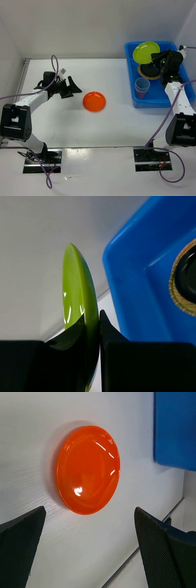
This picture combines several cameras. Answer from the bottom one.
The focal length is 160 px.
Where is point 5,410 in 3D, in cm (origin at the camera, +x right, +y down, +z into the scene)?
(-10.3, -9.0, 17.7)

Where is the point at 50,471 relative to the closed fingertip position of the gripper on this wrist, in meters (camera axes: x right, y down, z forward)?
(-0.061, -0.046, 0.082)

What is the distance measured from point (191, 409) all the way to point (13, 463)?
1.235 feet

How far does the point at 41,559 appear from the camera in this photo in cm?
24.8

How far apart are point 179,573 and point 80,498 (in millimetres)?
218

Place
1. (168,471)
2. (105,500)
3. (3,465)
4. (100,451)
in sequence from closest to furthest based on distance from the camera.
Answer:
1. (3,465)
2. (100,451)
3. (105,500)
4. (168,471)

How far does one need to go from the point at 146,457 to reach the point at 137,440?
0.221 ft

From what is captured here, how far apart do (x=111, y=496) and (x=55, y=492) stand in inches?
4.90

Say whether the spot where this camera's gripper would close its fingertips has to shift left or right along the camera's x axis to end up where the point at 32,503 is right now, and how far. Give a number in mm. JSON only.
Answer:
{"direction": "left", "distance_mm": 82}

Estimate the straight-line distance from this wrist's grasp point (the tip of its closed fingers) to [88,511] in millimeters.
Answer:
137

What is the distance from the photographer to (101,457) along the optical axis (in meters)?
0.295

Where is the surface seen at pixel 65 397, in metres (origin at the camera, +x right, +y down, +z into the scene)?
(-0.047, -0.132, 0.229)

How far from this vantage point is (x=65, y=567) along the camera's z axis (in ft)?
0.943

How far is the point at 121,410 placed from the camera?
0.326m

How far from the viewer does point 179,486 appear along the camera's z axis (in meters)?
0.709

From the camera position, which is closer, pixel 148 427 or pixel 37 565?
pixel 37 565

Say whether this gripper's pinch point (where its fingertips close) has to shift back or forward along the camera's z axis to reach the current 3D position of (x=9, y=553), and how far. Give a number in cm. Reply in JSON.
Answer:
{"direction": "back", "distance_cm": 6.2}

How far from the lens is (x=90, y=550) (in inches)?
13.06

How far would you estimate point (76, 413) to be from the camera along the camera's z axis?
0.248 meters

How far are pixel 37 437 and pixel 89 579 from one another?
30.8 cm

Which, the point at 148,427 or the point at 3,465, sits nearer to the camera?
the point at 3,465

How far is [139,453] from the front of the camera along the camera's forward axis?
41.0 centimetres

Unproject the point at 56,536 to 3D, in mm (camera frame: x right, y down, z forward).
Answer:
(-67, 76, 261)

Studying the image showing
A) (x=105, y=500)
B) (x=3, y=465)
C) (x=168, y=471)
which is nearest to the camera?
(x=3, y=465)

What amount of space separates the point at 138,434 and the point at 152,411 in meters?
0.091

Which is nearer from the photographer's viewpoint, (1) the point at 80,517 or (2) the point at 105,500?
(1) the point at 80,517

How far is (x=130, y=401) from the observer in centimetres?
34.3
